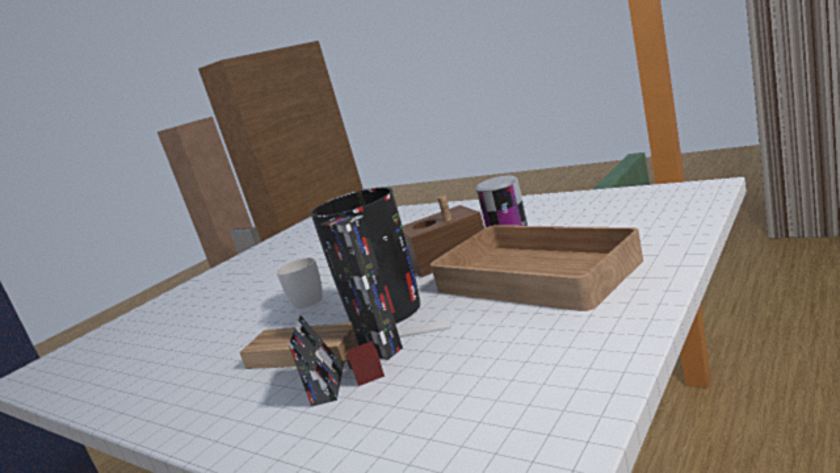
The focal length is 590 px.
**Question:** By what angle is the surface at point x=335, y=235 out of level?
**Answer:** 90°

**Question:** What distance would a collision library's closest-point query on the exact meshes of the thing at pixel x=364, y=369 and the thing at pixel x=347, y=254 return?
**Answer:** 1.1 centimetres

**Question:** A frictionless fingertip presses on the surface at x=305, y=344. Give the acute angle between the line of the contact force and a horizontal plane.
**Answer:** 21°

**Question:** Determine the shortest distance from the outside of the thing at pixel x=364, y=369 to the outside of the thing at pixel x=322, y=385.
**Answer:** 1.6 centimetres

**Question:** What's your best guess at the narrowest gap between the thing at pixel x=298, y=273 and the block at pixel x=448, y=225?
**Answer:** 15.0 centimetres

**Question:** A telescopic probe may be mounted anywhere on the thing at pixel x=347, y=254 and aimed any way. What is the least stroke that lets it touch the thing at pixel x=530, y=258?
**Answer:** 14.8 centimetres

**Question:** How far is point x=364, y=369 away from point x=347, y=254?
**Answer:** 14.0 centimetres

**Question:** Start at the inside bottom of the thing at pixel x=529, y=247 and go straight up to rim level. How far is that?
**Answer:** 4.0 centimetres

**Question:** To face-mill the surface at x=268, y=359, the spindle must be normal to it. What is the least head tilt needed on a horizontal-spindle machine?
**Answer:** 0°

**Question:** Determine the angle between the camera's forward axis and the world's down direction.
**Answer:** 73°

